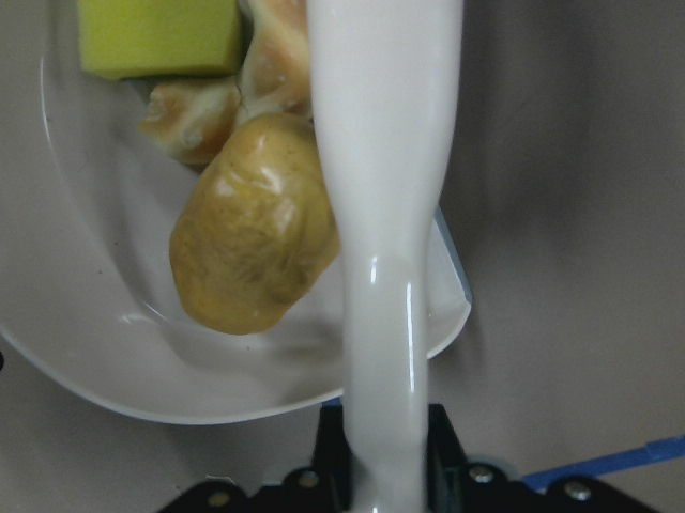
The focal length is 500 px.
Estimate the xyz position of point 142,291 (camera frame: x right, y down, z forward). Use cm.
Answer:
(-8.9, 1.5, 22.1)

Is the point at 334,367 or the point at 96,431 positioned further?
the point at 96,431

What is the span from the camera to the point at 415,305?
13.1cm

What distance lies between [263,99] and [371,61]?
0.199ft

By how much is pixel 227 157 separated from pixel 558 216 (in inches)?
5.65

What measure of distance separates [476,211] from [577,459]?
13.1cm

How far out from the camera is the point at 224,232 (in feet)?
0.51

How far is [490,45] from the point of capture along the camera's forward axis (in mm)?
204

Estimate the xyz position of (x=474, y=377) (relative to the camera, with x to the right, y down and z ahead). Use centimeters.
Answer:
(6.2, 5.8, 23.7)

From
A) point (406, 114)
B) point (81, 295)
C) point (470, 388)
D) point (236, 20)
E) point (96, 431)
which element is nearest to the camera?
point (406, 114)

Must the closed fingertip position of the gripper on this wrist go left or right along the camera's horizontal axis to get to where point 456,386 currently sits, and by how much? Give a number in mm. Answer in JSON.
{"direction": "right", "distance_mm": 42}

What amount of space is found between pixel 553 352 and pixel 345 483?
0.460ft

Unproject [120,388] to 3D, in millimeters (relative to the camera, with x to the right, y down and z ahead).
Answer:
(-83, 49, 184)

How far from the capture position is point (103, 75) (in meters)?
0.18

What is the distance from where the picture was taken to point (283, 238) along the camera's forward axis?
154mm

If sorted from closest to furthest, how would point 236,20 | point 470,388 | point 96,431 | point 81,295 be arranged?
point 236,20 < point 81,295 < point 470,388 < point 96,431

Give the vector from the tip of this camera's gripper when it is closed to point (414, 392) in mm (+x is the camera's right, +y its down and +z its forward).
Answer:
(7, -22, -29)

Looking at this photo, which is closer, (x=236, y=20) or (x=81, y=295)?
(x=236, y=20)

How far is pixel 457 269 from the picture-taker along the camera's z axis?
22.1cm

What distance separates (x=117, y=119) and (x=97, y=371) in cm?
11.0

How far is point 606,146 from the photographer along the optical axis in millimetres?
207

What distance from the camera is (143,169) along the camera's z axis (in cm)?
22.2

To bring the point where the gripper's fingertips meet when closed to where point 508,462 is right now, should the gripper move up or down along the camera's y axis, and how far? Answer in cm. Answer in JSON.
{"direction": "down", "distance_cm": 4.3}

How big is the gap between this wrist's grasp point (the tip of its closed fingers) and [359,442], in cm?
3.1

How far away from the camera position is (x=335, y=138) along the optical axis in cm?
12.9

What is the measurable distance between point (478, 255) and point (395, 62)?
120 millimetres

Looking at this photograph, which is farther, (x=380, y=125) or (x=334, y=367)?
(x=334, y=367)
